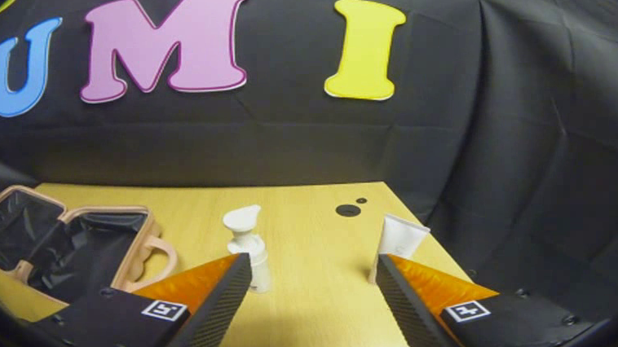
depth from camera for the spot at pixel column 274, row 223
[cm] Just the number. 52
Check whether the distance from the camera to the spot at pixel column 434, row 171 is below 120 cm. Yes
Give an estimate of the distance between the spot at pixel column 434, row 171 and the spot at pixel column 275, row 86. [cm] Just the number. 55
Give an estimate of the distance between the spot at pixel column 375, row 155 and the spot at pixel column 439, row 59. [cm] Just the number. 34
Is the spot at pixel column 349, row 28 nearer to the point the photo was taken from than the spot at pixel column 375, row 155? Yes
